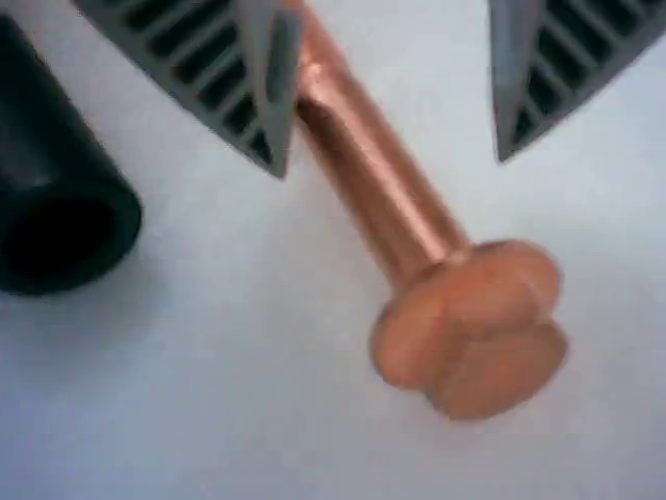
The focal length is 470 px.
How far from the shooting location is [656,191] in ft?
0.455

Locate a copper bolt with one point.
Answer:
(412, 241)

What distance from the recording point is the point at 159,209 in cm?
15.2

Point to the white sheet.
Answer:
[208, 416]

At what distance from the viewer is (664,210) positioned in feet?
0.464
